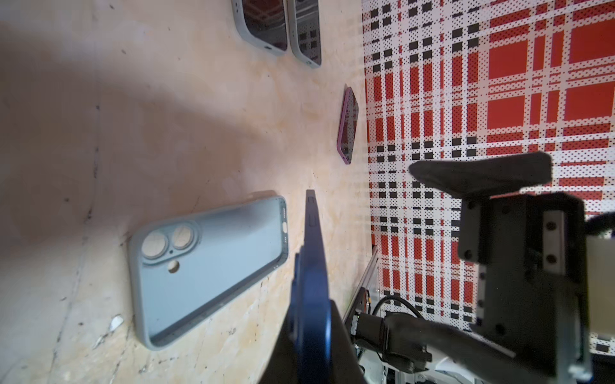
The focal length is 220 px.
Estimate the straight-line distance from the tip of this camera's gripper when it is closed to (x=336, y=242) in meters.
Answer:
0.325

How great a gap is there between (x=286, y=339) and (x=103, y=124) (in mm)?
137

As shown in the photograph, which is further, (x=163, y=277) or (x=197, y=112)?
(x=197, y=112)

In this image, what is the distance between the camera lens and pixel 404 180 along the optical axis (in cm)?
67.1

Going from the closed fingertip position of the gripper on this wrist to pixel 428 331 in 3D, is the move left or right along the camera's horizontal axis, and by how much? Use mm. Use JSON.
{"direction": "right", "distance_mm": 69}

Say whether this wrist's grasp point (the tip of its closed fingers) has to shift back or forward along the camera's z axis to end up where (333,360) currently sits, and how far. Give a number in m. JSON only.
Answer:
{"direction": "back", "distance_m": 0.032}

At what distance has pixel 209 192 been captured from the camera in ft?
0.564

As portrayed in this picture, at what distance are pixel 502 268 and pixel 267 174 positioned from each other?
213 mm

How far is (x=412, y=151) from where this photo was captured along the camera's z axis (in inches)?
25.46

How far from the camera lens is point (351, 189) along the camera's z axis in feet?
1.643

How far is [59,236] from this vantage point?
101mm

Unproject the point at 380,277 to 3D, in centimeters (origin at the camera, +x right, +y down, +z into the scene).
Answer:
(23.7, 28.9, 76.2)

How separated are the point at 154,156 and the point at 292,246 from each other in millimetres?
183

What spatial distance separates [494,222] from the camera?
17.2cm

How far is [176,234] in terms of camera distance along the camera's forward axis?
14.9cm

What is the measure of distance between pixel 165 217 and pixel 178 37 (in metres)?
0.116

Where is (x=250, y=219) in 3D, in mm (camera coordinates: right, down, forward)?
(-60, 27, 211)

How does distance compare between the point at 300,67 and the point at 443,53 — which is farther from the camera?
the point at 443,53

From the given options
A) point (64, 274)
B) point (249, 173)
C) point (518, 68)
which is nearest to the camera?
point (64, 274)

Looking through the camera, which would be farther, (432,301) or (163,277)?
(432,301)

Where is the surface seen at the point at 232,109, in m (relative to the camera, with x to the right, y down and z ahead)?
(-0.071, -0.066, 0.191)

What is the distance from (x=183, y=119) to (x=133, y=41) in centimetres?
4.5

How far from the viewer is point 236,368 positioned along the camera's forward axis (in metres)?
0.196

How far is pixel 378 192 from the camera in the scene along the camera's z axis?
71.2 centimetres

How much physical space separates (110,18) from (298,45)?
19.8cm

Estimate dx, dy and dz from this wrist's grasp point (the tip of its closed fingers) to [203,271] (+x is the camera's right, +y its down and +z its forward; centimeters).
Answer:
(-8.3, 0.8, 7.2)

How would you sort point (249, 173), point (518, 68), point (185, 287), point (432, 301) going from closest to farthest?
point (185, 287) → point (249, 173) → point (518, 68) → point (432, 301)
